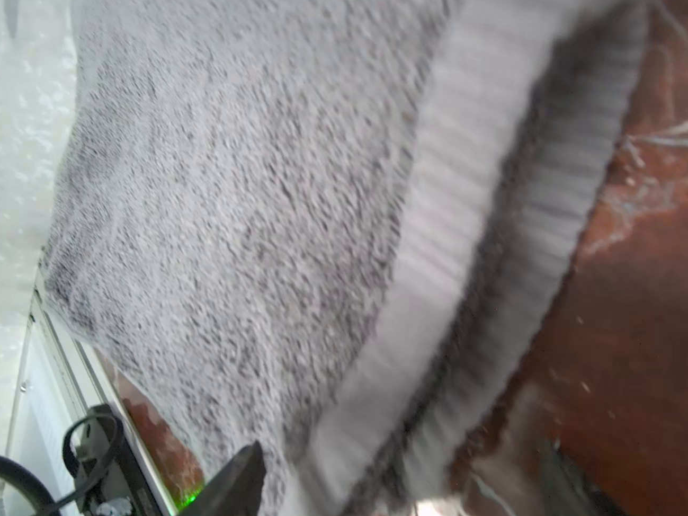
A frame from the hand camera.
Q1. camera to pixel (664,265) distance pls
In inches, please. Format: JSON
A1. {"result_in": 2.9}

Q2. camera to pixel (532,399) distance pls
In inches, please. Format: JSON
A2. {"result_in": 3.7}

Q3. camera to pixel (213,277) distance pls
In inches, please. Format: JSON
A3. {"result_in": 5.4}

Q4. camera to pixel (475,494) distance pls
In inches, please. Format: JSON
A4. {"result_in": 4.1}

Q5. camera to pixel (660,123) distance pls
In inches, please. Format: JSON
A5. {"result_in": 3.0}

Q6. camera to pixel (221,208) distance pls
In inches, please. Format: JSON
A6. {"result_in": 5.3}

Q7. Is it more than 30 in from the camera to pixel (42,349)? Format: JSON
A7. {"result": false}

